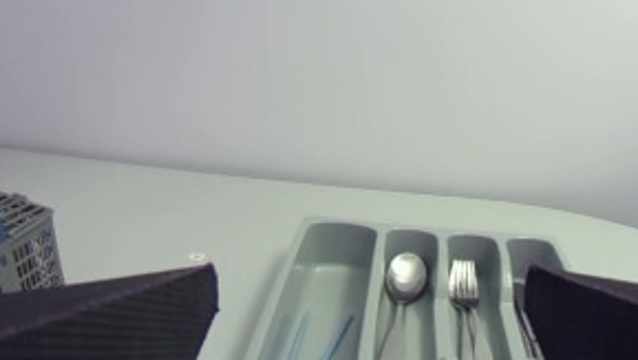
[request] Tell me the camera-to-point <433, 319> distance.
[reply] 44.4 cm
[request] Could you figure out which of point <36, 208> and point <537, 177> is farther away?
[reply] Point <537, 177>
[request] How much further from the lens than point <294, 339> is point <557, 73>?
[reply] 25.4 cm
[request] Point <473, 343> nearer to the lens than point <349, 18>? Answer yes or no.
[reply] Yes
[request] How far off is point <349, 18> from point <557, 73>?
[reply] 33.2 cm
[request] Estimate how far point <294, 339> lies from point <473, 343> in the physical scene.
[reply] 16.4 cm
